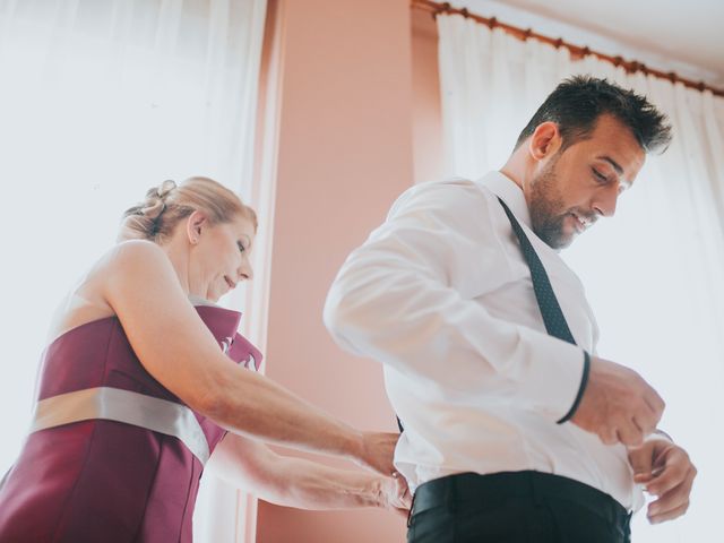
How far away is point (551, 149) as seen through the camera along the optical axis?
53.4 inches

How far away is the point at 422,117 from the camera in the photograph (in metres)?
2.54

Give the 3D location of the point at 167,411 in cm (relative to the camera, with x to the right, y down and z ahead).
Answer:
(-31, 22, 119)

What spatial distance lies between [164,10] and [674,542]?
214 centimetres

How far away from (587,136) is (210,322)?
30.4 inches

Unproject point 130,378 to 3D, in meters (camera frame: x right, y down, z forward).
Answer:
(-0.36, 0.17, 1.16)

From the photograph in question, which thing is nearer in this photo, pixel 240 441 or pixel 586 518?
pixel 586 518

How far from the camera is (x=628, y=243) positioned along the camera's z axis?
250 cm

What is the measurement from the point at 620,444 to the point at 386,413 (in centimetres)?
91

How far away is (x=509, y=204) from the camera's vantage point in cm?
127

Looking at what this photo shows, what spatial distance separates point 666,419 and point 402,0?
1605mm

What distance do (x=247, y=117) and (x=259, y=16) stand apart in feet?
1.31

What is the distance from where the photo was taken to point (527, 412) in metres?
0.96

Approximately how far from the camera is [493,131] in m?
2.52

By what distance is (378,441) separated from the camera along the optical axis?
4.11ft

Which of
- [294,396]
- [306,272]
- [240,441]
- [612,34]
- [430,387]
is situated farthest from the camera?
[612,34]

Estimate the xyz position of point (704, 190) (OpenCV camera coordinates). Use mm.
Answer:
(1276, -301, 2768)

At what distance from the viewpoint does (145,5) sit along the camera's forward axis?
225 cm

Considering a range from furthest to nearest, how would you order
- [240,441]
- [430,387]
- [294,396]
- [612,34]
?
[612,34] → [240,441] → [294,396] → [430,387]

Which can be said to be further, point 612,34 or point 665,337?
point 612,34

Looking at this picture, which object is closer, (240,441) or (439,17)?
(240,441)

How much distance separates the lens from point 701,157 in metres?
2.83

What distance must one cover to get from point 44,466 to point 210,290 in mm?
546
